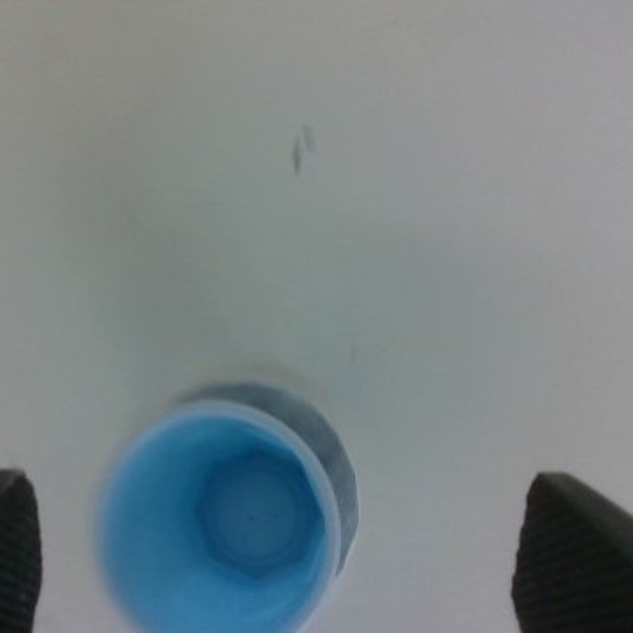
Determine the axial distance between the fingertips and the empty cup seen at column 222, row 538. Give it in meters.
about 0.144 m
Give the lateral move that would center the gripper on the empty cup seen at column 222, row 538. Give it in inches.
left 0.4 in
